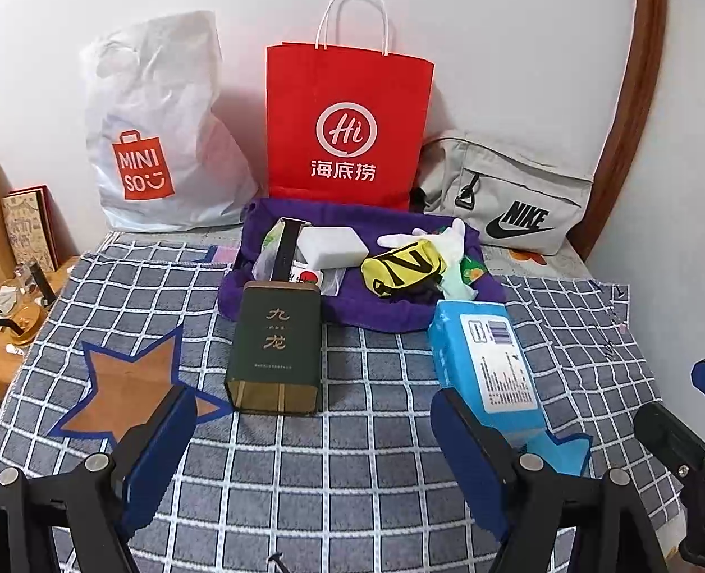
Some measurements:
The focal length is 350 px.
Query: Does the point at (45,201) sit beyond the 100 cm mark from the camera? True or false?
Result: False.
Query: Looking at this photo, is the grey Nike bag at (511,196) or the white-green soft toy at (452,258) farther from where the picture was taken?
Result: The grey Nike bag.
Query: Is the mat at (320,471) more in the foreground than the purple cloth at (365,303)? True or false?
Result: True.
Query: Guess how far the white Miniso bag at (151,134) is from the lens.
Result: ~34.5 cm.
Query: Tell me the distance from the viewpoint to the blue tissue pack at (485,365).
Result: ~31.2 cm.
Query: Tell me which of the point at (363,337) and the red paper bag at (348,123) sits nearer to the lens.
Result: The point at (363,337).
